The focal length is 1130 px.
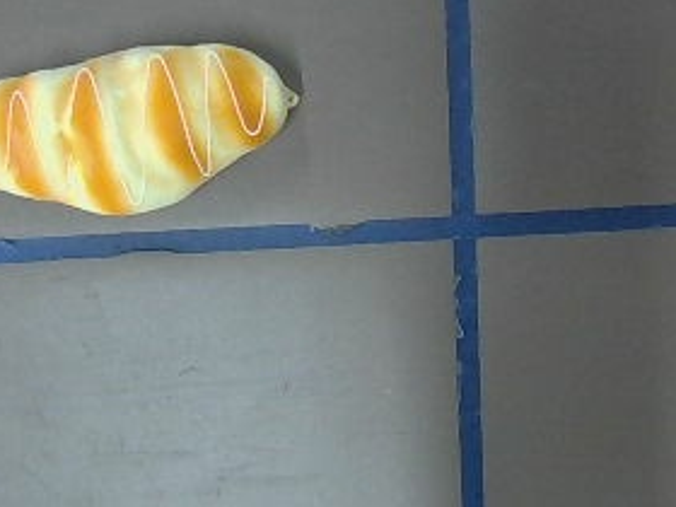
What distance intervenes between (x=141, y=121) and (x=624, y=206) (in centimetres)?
19.7

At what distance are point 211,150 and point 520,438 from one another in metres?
0.179

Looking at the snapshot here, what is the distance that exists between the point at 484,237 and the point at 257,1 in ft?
0.433

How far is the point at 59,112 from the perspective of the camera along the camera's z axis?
0.441 metres

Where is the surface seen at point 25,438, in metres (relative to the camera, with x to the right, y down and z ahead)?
(-0.135, 0.080, 0.491)

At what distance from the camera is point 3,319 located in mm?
485

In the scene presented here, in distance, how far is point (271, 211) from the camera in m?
0.475

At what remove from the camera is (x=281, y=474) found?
0.488m

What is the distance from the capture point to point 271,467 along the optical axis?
488mm

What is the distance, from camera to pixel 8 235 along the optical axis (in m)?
0.481

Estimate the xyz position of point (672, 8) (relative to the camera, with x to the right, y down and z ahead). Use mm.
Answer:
(134, -98, 459)

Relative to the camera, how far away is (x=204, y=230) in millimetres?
477

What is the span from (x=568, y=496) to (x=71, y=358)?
0.223 meters

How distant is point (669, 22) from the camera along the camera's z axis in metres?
0.459

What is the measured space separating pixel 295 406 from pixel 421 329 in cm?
6.4

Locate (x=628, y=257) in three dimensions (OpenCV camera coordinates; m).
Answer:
(0.122, 0.001, 0.471)

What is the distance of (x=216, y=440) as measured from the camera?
488mm

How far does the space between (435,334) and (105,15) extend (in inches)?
7.33
